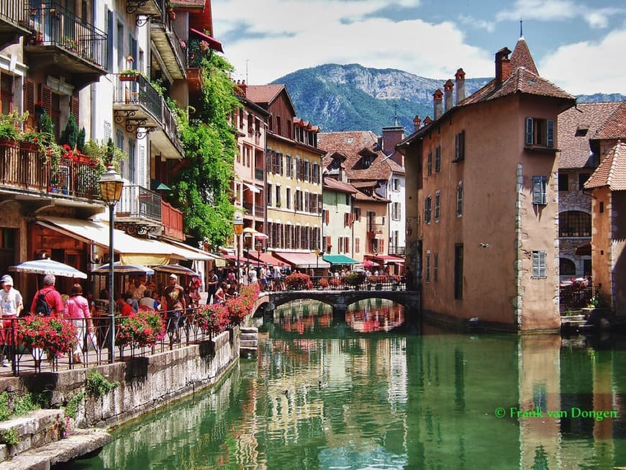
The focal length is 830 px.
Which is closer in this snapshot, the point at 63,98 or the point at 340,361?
the point at 63,98

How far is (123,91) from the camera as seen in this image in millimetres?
24859

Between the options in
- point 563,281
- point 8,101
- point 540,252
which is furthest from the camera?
point 563,281

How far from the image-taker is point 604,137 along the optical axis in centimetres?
4847

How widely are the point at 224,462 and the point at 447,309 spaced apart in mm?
30215

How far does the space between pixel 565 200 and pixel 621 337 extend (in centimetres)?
2165

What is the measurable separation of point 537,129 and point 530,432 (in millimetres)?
22976

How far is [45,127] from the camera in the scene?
18.7 m

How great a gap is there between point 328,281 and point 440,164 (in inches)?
471

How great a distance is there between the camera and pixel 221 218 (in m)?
38.7

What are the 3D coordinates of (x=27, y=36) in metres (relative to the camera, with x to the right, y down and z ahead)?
(-6.12, -4.26, 17.83)

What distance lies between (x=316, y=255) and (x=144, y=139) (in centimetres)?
3473

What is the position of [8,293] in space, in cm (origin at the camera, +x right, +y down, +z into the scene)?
(-551, 106, 1506)

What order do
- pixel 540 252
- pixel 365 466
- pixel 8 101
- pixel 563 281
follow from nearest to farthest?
pixel 365 466, pixel 8 101, pixel 540 252, pixel 563 281

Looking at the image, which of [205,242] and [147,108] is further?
[205,242]

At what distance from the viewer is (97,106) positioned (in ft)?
74.3

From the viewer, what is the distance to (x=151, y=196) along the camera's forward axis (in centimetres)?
2555

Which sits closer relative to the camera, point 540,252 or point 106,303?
point 106,303

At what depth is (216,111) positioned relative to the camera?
38.7 metres

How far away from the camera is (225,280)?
148 ft

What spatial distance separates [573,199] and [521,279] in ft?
74.7

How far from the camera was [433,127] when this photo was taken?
157 feet

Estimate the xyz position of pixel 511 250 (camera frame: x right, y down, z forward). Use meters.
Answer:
(8.95, 0.68, 37.38)
